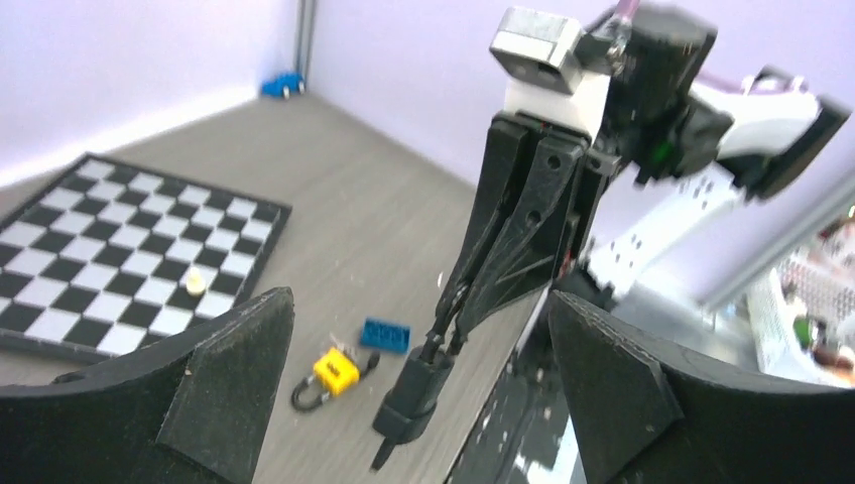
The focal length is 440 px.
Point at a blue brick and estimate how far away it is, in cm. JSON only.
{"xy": [386, 336], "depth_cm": 57.6}
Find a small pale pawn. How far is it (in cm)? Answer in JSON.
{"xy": [195, 285], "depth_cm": 54.3}
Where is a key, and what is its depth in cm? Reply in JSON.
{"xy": [413, 387], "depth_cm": 24.3}
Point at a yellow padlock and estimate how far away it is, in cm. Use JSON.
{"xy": [334, 370], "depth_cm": 51.4}
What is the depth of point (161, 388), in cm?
7.6
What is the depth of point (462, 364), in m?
0.601
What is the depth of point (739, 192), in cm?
49.7
